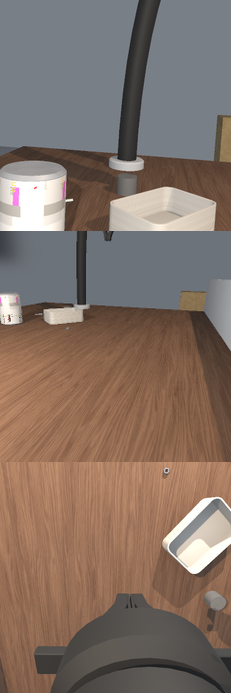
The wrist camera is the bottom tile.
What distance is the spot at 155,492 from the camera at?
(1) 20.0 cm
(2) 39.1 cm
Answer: 2
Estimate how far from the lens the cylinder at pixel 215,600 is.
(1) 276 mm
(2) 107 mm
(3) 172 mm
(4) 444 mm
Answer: 4
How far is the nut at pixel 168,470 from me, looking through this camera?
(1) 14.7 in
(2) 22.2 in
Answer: 1
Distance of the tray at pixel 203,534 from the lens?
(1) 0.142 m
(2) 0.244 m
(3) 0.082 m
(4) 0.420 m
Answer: 4
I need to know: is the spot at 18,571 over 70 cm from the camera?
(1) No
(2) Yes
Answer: 1
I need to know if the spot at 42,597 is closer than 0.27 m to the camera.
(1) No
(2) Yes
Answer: 1
